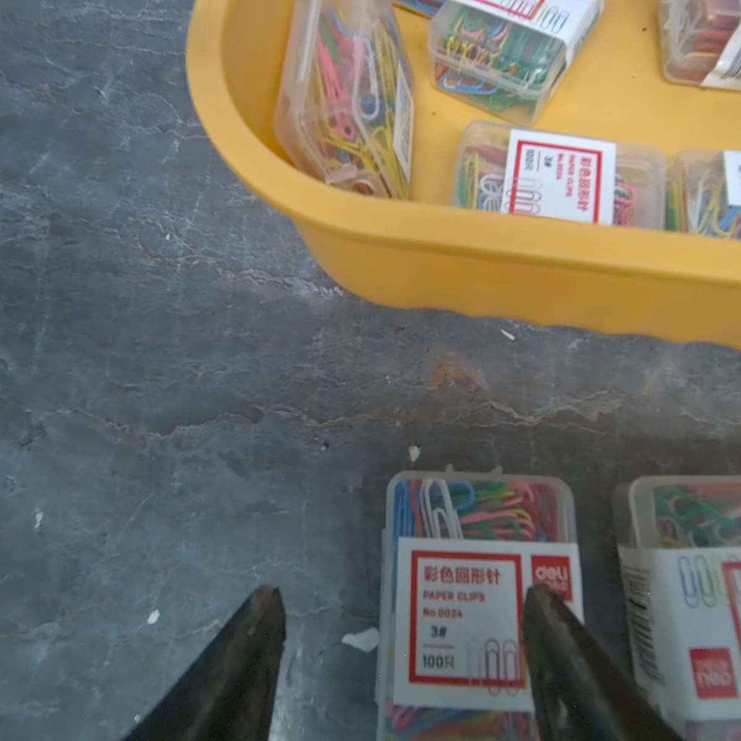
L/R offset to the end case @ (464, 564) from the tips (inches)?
Right 0.6 inches.

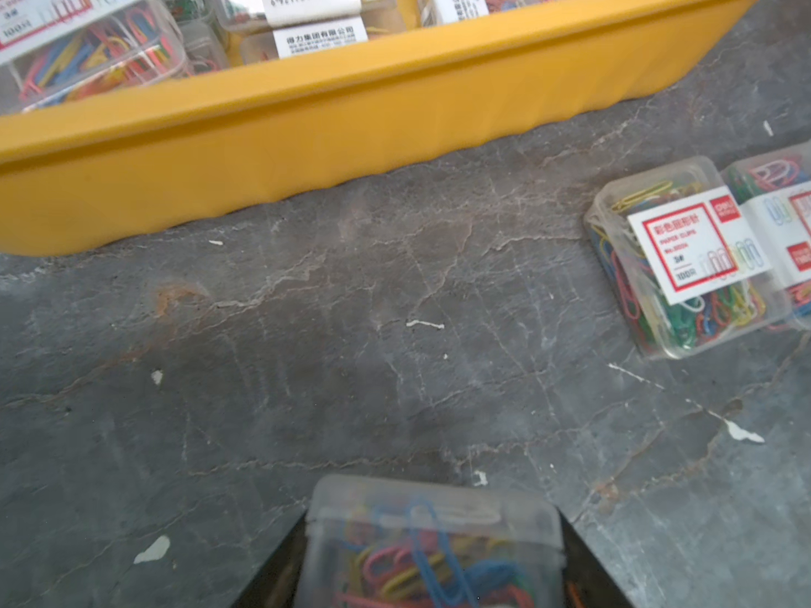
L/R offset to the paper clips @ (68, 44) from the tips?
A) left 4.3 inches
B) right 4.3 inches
A

